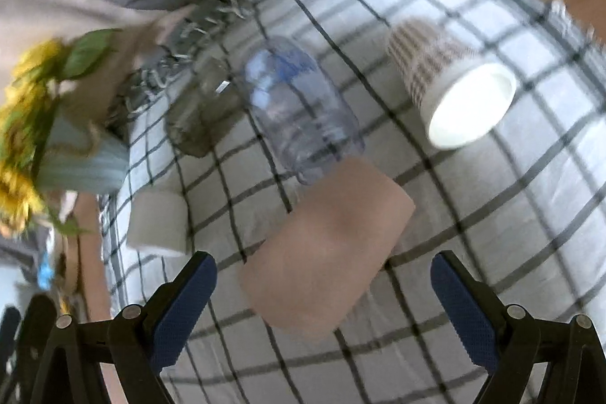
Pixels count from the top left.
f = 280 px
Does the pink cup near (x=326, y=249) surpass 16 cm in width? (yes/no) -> no
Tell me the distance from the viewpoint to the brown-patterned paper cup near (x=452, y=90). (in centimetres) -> 14.1 cm
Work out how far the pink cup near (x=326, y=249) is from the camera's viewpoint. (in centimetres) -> 14.8 cm
